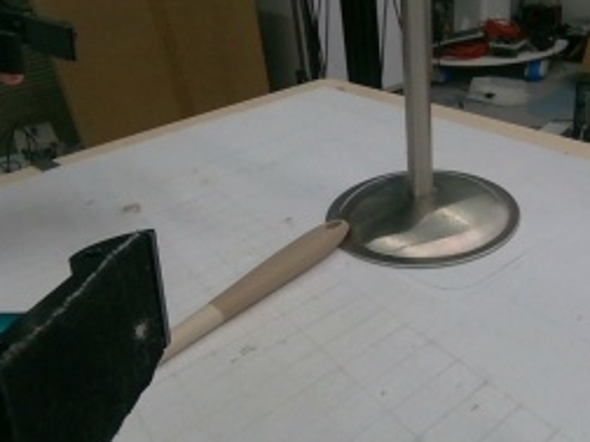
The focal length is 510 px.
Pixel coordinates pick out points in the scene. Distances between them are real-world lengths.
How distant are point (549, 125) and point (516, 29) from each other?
0.88 meters

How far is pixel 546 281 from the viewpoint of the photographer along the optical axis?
0.29 meters

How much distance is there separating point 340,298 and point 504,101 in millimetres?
2374

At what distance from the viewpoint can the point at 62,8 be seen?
1551 mm

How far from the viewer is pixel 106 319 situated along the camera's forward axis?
2.99 inches

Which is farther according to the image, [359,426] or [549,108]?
[549,108]

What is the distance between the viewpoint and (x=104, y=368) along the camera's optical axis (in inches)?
2.94

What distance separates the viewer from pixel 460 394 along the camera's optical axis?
0.773 feet

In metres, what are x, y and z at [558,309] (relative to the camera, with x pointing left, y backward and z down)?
(-0.148, -0.272, 0.050)

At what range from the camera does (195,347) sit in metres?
0.30

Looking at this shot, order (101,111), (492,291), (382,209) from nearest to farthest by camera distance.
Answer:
(492,291) < (382,209) < (101,111)

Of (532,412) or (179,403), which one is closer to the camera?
(532,412)

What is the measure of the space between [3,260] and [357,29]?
1.23 metres

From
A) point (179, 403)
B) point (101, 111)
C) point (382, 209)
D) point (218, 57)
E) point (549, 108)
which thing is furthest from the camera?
point (549, 108)

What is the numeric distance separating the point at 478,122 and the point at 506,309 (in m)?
0.31

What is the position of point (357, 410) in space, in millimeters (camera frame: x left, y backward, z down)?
(-30, -239, 90)

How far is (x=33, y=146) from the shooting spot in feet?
6.62

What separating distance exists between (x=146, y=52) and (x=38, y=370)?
1792 millimetres

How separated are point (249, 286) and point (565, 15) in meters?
3.31

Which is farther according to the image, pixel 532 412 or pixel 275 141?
pixel 275 141

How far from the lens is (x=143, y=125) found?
69.87 inches

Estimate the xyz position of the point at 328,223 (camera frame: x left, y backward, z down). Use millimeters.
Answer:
(-25, -368, 2)

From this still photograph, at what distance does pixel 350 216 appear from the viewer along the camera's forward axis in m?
0.39
